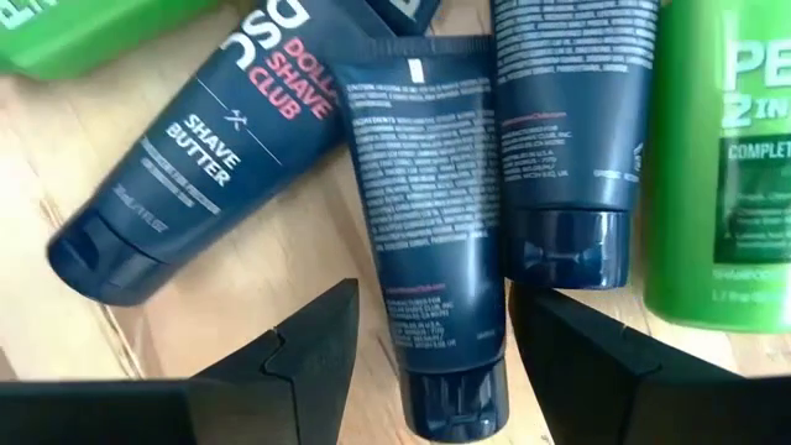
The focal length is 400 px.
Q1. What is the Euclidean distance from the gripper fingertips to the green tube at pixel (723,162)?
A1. 2.7 inches.

